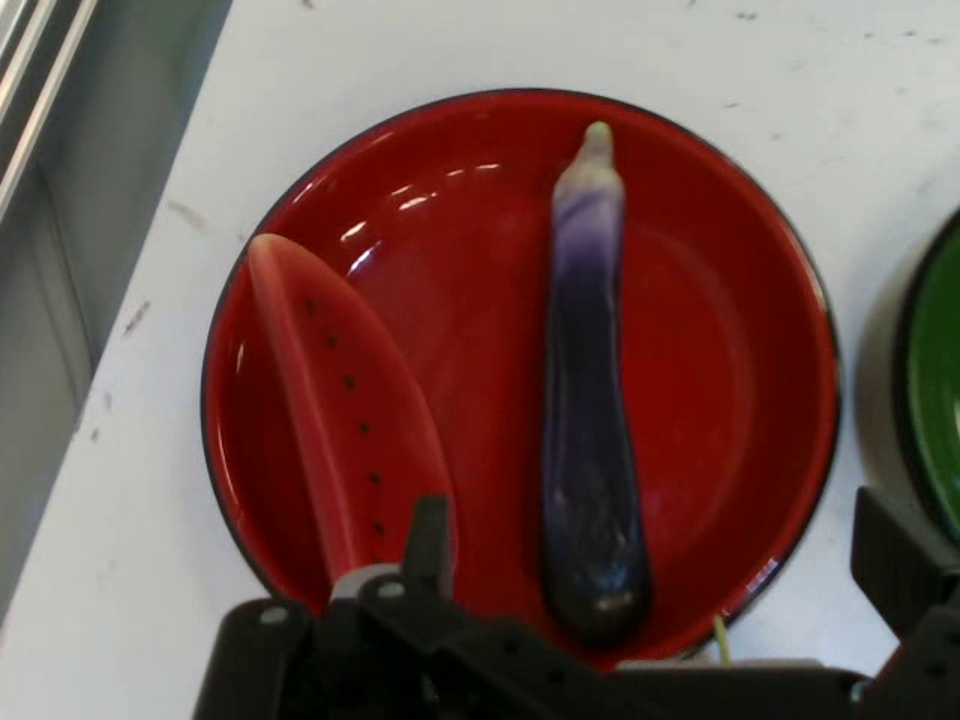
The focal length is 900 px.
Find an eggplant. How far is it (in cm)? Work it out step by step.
Position in the image: (590, 435)
Edge pixels: (568, 167), (602, 643)
Span in the image = sqrt((602 - 568)^2 + (643 - 167)^2) = 477 px
True span: about 18.4 cm
Depth = focal length * true span / span in the image = 900 * 18.4 / 477 = 34.7 cm
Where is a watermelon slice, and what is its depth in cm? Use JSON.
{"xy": [341, 435], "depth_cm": 30.6}
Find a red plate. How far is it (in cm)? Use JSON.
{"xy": [719, 344], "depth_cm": 36.7}
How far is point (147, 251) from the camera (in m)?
0.424
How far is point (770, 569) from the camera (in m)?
0.312
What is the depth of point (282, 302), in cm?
31.9
